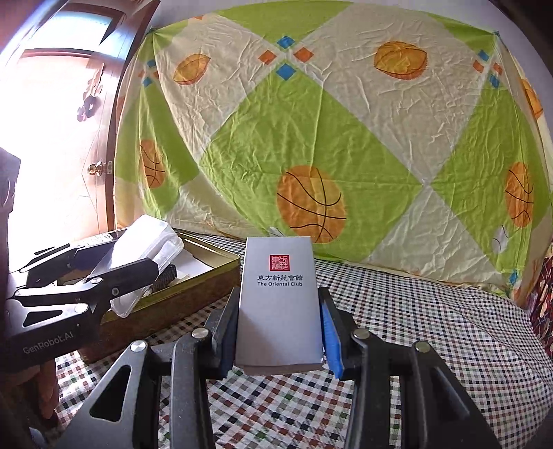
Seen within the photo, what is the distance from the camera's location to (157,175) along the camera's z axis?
1.834 feet

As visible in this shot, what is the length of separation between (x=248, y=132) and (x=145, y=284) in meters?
0.416

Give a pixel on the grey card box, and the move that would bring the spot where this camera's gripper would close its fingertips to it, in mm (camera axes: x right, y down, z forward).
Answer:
(279, 300), offset (-1, -6, -28)

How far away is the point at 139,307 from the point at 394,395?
11.11 inches

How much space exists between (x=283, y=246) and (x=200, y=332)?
0.067m

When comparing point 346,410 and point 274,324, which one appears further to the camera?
point 346,410

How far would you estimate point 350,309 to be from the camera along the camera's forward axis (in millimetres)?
302

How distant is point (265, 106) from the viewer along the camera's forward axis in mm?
408

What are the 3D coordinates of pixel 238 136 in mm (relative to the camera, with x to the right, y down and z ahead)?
(-94, -234, 445)

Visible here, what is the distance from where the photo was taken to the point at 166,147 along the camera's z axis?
0.529 meters

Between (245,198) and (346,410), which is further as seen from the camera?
(245,198)

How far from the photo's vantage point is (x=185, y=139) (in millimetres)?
499

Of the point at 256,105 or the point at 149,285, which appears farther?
the point at 256,105

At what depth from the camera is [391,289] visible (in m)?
0.359

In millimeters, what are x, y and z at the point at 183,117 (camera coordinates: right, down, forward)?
(-267, -333, 478)

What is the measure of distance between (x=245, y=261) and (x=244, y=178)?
0.388 metres

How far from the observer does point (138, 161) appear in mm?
573

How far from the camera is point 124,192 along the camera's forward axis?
62.2 centimetres
